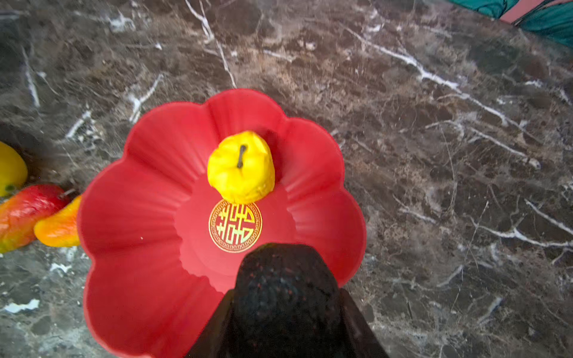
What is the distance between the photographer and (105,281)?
16.8cm

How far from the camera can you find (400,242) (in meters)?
0.240

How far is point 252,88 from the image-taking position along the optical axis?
0.269 meters

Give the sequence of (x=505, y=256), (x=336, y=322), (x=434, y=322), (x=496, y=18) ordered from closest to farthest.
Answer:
(x=336, y=322)
(x=434, y=322)
(x=505, y=256)
(x=496, y=18)

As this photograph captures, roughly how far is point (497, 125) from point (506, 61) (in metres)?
0.112

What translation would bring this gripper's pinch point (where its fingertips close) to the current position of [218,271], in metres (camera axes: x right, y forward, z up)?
(-0.068, 0.120, -0.037)

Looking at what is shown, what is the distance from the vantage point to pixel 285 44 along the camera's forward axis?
28.8 cm

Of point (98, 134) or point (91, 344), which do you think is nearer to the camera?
point (91, 344)

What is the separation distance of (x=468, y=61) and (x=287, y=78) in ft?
0.923

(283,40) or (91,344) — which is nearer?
(91,344)

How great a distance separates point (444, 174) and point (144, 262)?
360 millimetres

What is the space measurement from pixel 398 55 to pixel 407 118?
0.097 meters

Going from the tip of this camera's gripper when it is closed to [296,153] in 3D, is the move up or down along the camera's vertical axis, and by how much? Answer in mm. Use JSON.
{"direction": "up", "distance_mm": 81}

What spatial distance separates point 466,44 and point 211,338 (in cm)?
46.8

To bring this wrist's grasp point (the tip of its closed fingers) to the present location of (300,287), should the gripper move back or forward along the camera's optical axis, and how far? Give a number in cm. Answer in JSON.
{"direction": "back", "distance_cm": 2.8}

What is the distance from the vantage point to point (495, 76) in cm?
30.5

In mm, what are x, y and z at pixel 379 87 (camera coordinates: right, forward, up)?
(135, 285, 128)

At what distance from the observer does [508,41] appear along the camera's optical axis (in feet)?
1.055

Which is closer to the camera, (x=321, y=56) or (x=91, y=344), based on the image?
(x=91, y=344)

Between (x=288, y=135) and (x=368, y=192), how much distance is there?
0.120m

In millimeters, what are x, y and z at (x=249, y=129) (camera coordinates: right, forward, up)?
(-40, 231, 58)

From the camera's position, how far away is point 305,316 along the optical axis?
0.212ft

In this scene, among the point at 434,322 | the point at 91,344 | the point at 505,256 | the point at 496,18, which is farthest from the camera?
the point at 496,18

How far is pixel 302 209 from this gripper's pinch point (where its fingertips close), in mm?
139

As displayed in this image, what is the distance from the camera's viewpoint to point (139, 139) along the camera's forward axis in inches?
7.73

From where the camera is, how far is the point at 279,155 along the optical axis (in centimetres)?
23.2

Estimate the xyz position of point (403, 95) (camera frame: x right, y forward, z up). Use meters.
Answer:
(0.170, 0.285, 0.117)
